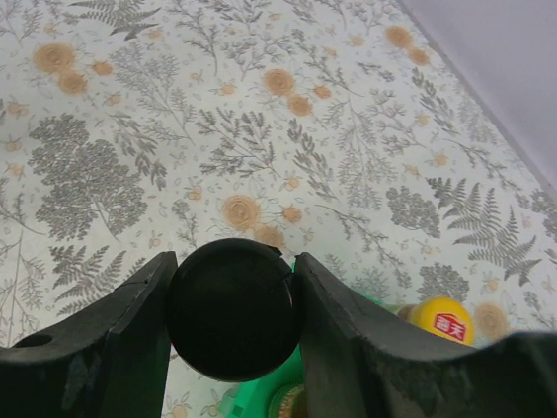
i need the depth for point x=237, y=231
44.0 cm
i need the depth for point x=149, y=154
44.7 cm
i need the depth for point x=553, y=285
51.1 cm
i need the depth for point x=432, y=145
54.6 cm
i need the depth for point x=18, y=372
4.3 cm
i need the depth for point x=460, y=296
47.6 cm
